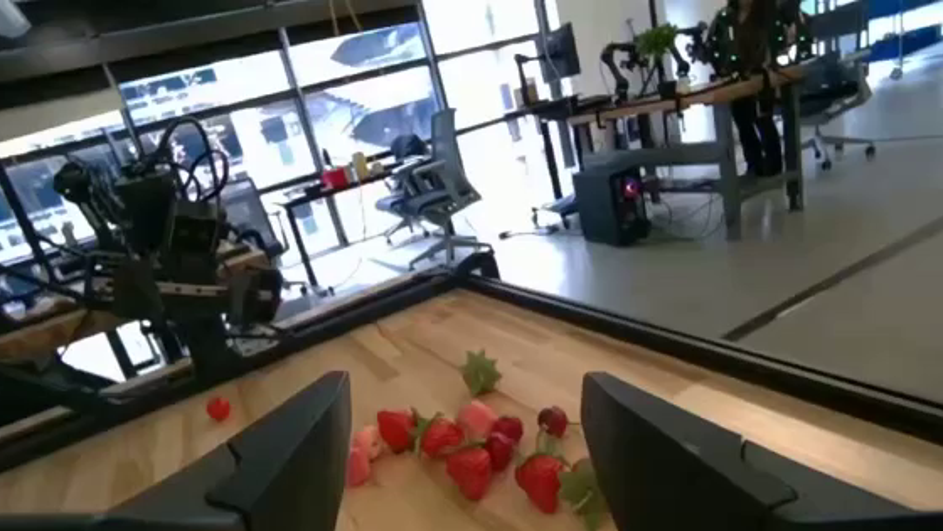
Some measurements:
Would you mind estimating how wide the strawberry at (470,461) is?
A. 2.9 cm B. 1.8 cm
A. 2.9 cm
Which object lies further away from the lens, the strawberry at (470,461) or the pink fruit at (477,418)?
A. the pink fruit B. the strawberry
A. the pink fruit
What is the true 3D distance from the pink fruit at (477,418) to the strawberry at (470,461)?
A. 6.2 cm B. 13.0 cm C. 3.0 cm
A. 6.2 cm
